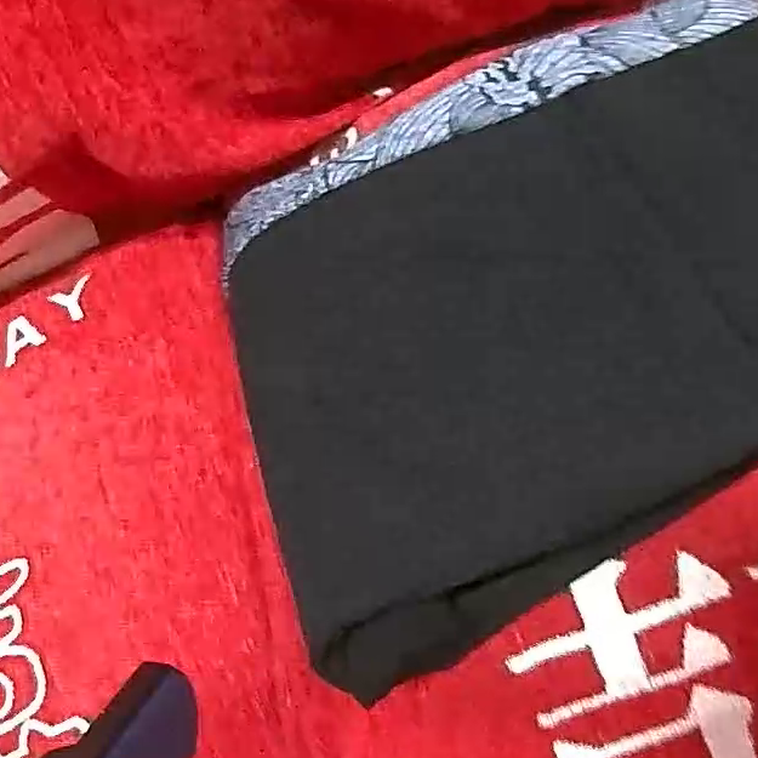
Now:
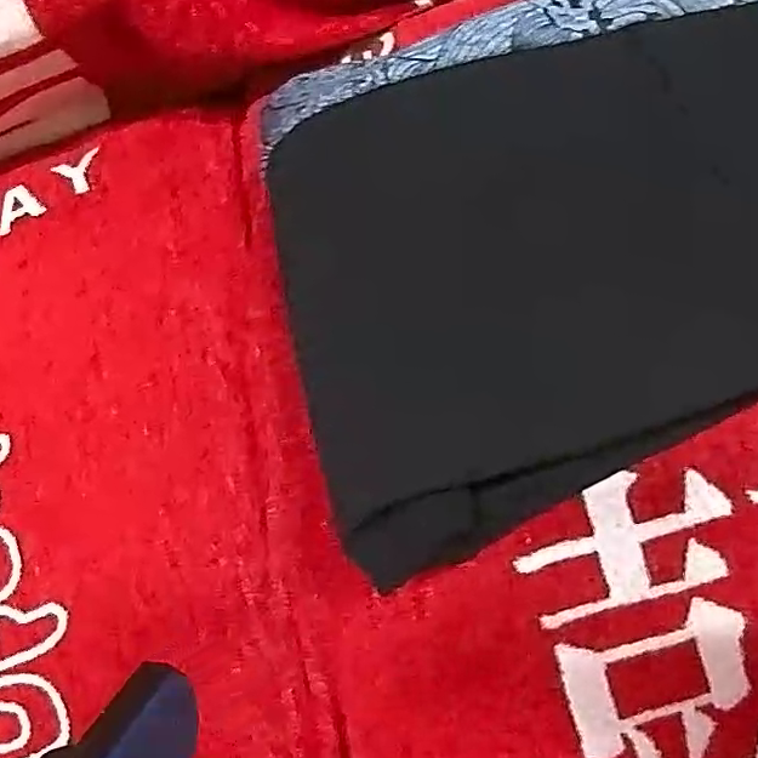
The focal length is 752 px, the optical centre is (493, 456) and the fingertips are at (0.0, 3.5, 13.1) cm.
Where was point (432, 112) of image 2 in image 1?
[378, 211]
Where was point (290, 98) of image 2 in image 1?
[243, 215]
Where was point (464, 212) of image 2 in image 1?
[410, 316]
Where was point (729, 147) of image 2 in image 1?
[681, 207]
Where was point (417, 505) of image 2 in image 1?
[391, 618]
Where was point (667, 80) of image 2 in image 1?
[614, 143]
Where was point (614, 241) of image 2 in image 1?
[564, 327]
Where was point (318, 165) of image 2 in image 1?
[270, 282]
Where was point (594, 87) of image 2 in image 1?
[540, 162]
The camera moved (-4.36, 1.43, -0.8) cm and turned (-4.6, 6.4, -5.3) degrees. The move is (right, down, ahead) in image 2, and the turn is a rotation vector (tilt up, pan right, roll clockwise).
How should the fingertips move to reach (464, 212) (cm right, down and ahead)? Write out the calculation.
In image 1: (410, 316)
Lens distortion: small
With the camera's turn undone = (410, 316) rotated by (4.6, -6.4, 5.3) degrees = (338, 238)
Shift in x = 338 − 464 = -126 px
Pixels from centre = 338 − 493 = -155 px
Depth = (focal length × move right − pixels from centre × move ahead) / shift = (752 × (-4.36) − (-155) × (-0.8)) / (-126) = (-3278.72 − 124) / (-126) = -3402.72 / (-126) = 27.0 cm
Right of the camera ≈ -1.1 cm
Down from the camera ≈ -9.1 cm
Offset = (right, down, depth) − fingertips = (-1.1, -9.1, 27.0) − (0.0, 3.5, 13.1) = (-1.1, -12.6, 13.9) cm
Between the fingers? no
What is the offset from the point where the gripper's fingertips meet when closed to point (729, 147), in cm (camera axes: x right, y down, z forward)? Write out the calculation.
In image 1: (681, 207)
Lens distortion: too large to triangulate
Estimated depth ≈ 27.2 cm
Right of the camera ≈ 9.5 cm
Down from the camera ≈ -12.4 cm
Offset = (right, down, depth) − fingertips = (9.5, -12.4, 27.2) − (0.0, 3.5, 13.1) = (9.5, -15.9, 14.1) cm
Between the fingers? no
